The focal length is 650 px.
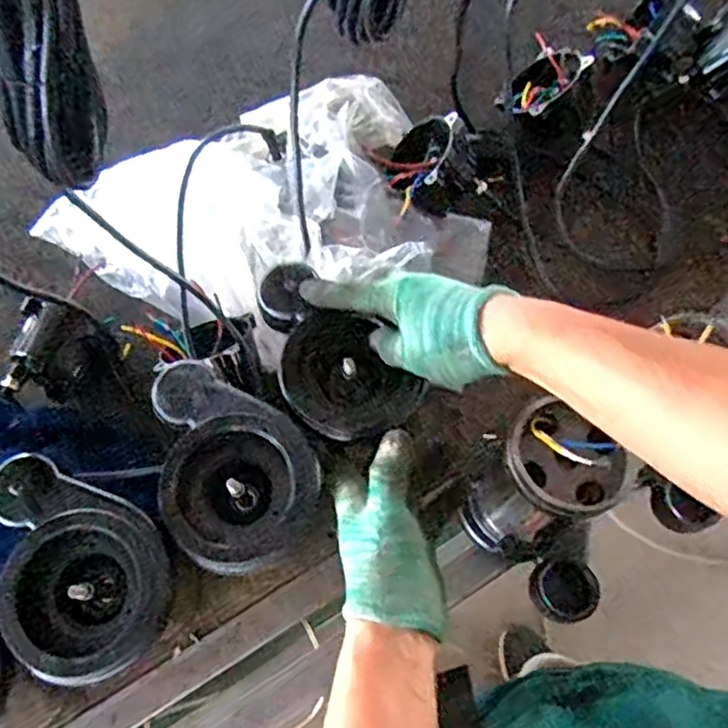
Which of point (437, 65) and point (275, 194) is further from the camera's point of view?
point (437, 65)

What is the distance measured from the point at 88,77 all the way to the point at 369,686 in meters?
0.394

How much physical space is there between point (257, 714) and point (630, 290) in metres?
0.608

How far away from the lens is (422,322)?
0.456 m

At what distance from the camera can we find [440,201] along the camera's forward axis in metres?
0.759

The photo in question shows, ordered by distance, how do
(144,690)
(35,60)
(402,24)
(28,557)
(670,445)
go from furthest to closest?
(402,24)
(144,690)
(28,557)
(670,445)
(35,60)

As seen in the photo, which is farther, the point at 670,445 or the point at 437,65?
the point at 437,65

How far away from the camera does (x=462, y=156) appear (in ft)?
2.414

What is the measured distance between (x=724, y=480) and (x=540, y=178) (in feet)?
1.633

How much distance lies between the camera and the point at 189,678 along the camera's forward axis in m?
0.589

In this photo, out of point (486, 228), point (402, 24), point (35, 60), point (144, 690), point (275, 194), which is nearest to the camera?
point (35, 60)

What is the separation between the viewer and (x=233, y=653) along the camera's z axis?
0.596 metres

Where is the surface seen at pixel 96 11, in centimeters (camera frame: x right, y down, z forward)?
(-33.1, -43.6, 78.9)

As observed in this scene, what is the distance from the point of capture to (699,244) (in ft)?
2.593

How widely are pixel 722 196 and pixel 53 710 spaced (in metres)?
0.903

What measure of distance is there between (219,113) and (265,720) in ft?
2.400

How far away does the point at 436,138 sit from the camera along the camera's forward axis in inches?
29.25

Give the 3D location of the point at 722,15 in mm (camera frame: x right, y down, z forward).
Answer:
(427, -415, 810)

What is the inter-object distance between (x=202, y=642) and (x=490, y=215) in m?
0.555

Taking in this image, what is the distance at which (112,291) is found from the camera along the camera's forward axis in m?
0.699

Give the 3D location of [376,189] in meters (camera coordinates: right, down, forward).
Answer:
(0.013, -0.194, 0.726)

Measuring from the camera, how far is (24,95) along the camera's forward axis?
0.345 metres

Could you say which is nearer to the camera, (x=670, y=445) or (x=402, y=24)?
(x=670, y=445)
